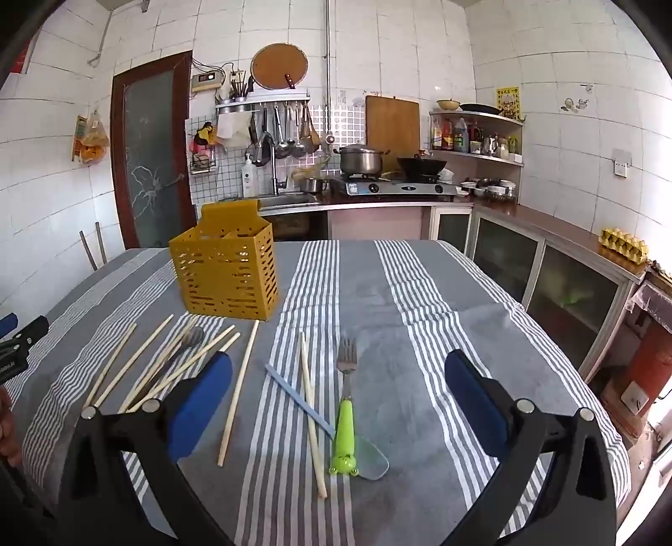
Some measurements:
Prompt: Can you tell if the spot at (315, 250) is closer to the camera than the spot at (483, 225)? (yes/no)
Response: Yes.

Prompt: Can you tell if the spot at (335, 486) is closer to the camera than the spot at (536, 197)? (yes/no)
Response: Yes.

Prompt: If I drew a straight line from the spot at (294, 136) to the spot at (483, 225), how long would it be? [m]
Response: 1.28 metres.

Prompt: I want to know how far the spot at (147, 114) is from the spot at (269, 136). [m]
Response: 0.93 metres.

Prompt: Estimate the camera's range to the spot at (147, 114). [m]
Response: 1.12 metres.

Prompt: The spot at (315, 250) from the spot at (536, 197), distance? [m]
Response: 1.73 metres.

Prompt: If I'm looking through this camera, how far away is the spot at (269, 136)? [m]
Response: 1.35 metres.

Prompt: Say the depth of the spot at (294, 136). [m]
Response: 1.44 metres.

